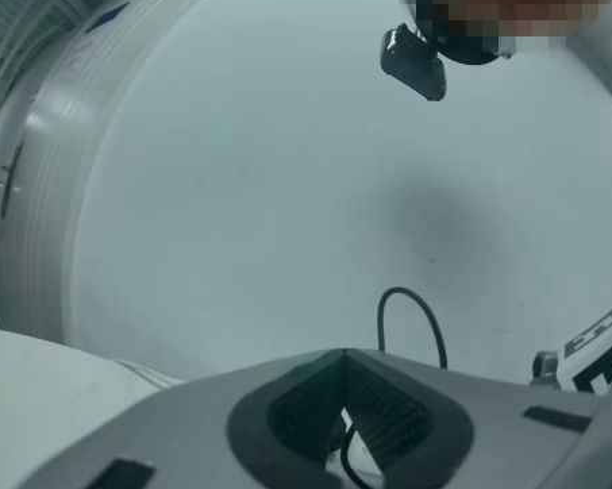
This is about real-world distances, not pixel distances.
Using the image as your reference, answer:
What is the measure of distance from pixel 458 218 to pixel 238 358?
1.265ft

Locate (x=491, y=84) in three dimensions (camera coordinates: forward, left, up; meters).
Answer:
(0.204, -0.293, 0.279)

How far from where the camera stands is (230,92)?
27.0 cm

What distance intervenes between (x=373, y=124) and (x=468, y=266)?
235mm

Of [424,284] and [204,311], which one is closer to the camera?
[424,284]

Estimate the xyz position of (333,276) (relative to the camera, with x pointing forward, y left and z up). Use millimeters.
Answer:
(260, -34, -41)

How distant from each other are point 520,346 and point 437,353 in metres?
0.166

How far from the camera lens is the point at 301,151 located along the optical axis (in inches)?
10.14

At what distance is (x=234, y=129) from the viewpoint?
270 millimetres

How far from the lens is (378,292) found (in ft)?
0.824

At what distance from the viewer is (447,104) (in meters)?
0.221

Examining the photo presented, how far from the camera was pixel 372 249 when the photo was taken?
0.249 metres

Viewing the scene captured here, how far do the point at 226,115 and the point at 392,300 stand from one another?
1.160ft

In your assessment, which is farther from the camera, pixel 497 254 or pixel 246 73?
pixel 246 73

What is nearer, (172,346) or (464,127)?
(464,127)

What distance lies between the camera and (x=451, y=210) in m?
0.227

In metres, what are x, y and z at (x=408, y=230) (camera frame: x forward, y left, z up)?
(0.239, -0.130, 0.019)

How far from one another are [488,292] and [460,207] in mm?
134

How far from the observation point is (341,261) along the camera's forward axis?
0.257m

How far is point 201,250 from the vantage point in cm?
28.6

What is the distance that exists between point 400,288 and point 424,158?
0.585 feet
